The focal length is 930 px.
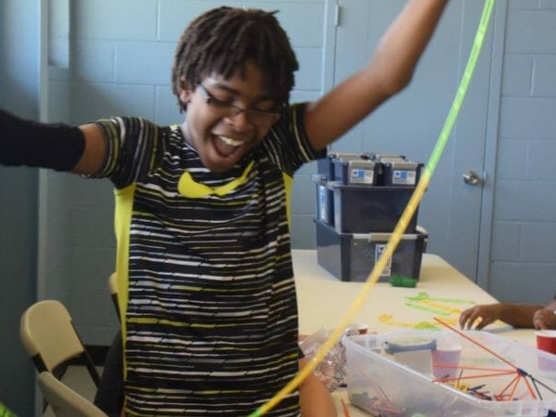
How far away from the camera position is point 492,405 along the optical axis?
62.0 inches

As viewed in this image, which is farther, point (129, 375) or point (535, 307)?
point (535, 307)

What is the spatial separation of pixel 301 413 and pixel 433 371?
1.72ft

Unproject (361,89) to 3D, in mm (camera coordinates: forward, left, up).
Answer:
(1428, -126, 180)

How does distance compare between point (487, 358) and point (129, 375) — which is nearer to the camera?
point (129, 375)

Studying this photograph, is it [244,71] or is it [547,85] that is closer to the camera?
[244,71]

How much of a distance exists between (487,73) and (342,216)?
6.18 ft

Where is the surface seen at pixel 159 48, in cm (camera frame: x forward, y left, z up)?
(477, 61, 82)

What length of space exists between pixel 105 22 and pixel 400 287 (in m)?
2.35

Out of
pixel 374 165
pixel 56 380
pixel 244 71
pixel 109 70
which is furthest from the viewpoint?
pixel 109 70

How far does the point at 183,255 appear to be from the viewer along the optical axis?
1.39 metres

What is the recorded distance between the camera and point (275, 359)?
1.44 metres

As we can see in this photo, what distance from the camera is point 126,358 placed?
1423 mm

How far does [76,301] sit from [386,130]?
1.86m

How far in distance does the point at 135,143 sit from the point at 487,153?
3.73 meters

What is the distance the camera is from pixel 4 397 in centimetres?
293

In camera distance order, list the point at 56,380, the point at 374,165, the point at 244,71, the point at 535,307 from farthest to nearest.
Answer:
the point at 374,165
the point at 535,307
the point at 56,380
the point at 244,71

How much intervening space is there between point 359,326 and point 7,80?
134 centimetres

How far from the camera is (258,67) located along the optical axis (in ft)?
4.53

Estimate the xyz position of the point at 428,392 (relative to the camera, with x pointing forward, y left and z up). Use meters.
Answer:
(1.76, -0.28, -0.35)

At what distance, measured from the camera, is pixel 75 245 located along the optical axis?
15.9ft

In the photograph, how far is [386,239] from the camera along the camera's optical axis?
10.8 ft

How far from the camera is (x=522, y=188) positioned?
4.92 metres
